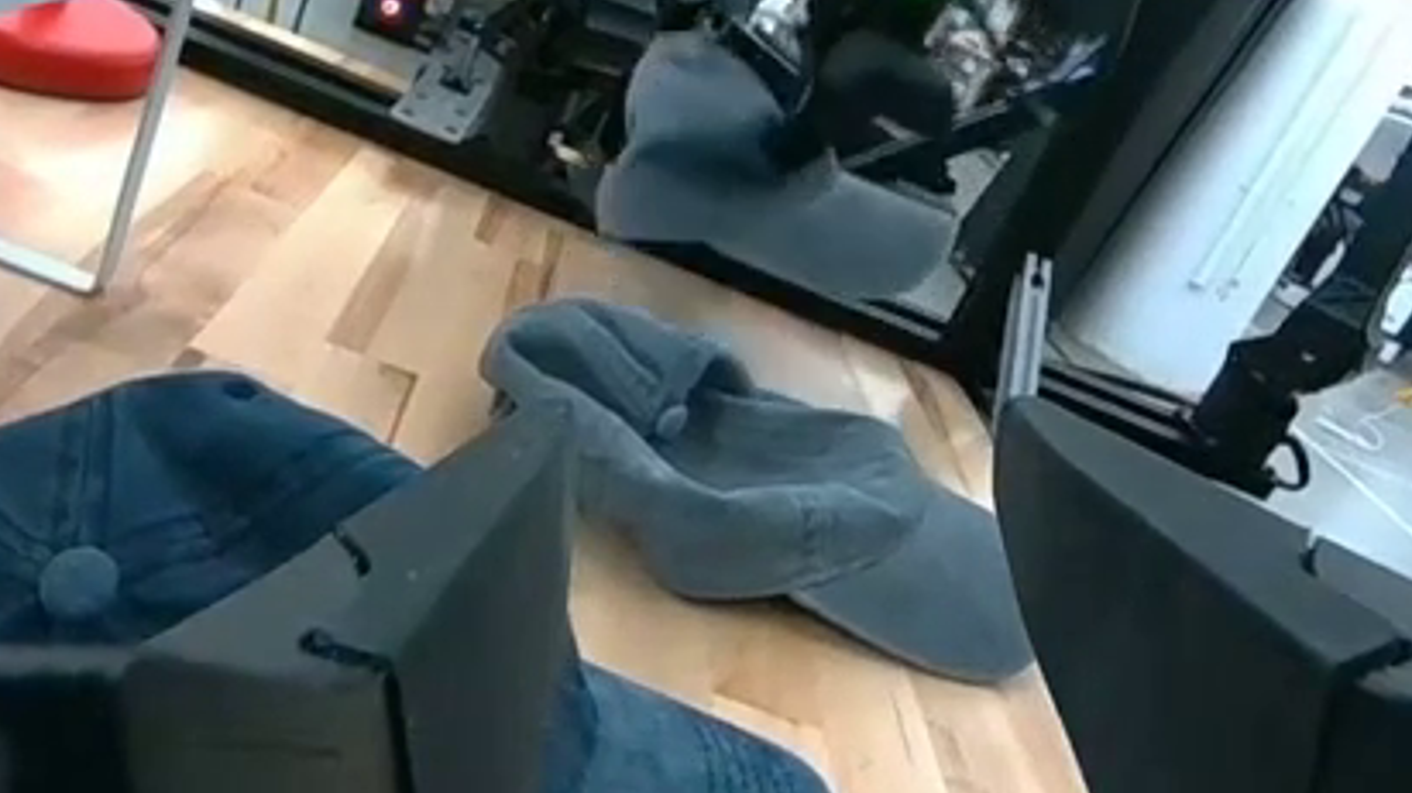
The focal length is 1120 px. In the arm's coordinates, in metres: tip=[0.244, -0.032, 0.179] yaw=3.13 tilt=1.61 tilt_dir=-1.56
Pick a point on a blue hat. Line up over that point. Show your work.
Blue hat: at (77, 526)
Spot straight below the gripper: below the picture
Gap right in the picture: about -0.109 m
Gap up in the picture: about 0.147 m
Picture right, in the arm's axes = (cos(yaw), sin(yaw)) = (cos(3.13), sin(3.13)) = (-1.000, 0.012)
Picture up, in the arm's axes = (-sin(yaw), cos(yaw)) = (-0.012, -1.000)
Move = gap right * picture right + gap up * picture up = -0.109 * (-1.000, 0.012) + 0.147 * (-0.012, -1.000) = (0.107, -0.148) m
New position = tip + move = (0.244, -0.032) + (0.107, -0.148) = (0.351, -0.180) m
Distance to move = sqrt(0.107^2 + (-0.148)^2) = 0.183 m
Lined up before the move (within 0.02 m)? 0.183 >= 0.02, so no
